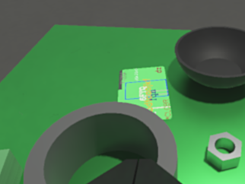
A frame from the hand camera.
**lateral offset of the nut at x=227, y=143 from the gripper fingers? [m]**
Right 0.071 m.

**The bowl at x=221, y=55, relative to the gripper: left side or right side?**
Right.

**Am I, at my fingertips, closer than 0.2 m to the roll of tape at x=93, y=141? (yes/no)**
Yes.

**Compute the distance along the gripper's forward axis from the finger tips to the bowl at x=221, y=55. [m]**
0.183 m.

